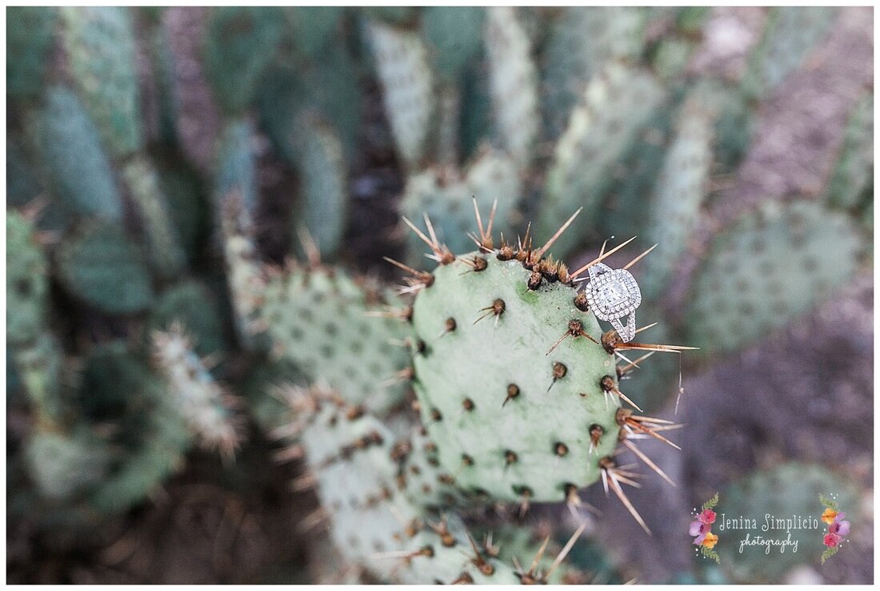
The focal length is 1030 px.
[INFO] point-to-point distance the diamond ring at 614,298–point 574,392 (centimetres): 2.6
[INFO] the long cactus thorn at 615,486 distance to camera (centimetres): 24.5
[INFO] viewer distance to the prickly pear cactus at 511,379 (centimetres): 24.0
